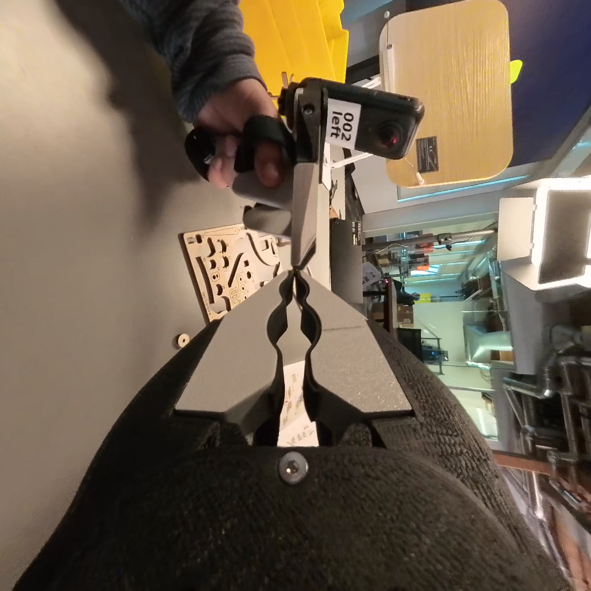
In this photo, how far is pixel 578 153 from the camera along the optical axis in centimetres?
275.9

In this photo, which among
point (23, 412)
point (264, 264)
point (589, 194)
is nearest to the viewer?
point (23, 412)

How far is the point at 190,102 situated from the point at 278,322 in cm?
19.1

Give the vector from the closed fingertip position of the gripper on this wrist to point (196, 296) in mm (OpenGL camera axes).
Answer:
(-90, -14, -73)

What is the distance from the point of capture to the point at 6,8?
0.406 ft

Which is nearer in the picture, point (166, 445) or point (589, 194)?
point (166, 445)

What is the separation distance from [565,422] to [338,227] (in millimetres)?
5078

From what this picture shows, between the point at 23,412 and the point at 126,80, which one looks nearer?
the point at 23,412

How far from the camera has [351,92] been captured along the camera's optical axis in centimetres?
20.6

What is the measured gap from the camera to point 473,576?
0.038 meters

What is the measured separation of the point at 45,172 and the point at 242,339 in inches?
5.90

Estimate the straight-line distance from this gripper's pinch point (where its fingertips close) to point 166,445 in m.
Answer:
0.111

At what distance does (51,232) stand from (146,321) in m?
0.075

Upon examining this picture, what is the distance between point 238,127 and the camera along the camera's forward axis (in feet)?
0.633

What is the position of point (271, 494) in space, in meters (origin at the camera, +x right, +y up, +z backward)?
(-0.004, -0.037, -0.046)

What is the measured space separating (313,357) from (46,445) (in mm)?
155

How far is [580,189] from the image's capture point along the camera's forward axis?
0.439m

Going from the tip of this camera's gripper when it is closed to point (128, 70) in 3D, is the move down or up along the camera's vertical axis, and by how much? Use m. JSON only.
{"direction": "up", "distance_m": 0.149}

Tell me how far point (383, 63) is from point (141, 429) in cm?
69.7

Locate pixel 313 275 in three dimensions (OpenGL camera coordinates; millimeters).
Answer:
(37, 42, -516)

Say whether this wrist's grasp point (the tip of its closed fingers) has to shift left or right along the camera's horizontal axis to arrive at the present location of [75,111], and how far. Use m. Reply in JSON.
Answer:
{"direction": "left", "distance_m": 0.131}

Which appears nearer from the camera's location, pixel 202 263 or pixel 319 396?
pixel 319 396

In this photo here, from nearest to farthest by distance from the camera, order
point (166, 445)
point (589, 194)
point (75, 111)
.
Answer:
point (166, 445), point (75, 111), point (589, 194)

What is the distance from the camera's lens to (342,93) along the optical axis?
0.208m

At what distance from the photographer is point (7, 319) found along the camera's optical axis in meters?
0.119

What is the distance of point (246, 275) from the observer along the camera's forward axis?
0.960 feet

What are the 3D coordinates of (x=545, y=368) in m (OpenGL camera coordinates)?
(3.740, -1.095, -3.713)
